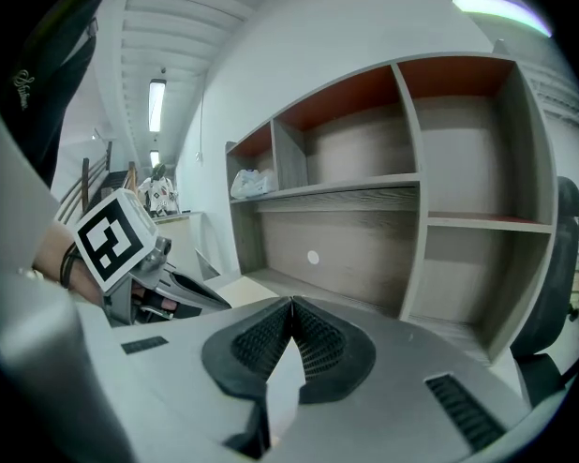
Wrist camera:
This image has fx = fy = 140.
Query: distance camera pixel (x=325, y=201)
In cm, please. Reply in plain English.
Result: About 39.0 cm.
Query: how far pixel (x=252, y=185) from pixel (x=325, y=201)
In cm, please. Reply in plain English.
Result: Somewhere around 22.2 cm.
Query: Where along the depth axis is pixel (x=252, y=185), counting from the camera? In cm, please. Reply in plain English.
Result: Somewhere near 40.7 cm.
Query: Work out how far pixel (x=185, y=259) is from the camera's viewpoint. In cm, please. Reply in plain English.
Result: 97.8 cm.
